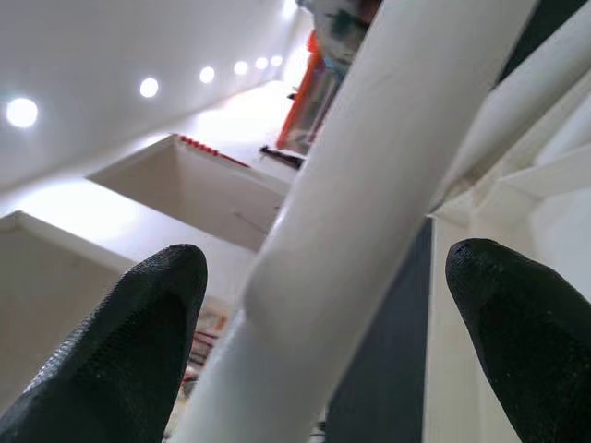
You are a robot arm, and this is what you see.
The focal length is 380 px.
Operator: Camera-to-pixel (433, 83) range? [centimeters]
Robot: around 9.4 cm
Operator: camera to pixel (352, 132) distance pls
[centimeters]
Robot: around 9.6 cm
Operator: Distance of pixel (329, 222) from the lens? [centimeters]
Robot: around 9.4 cm
Operator: Depth check: is pixel (479, 185) in front of pixel (542, 336) from the camera's point of view?
Robot: no
Operator: If I drew a straight line from pixel (479, 185) to pixel (352, 132), how long would it be? [centimeters]
Robot: around 23.8 cm
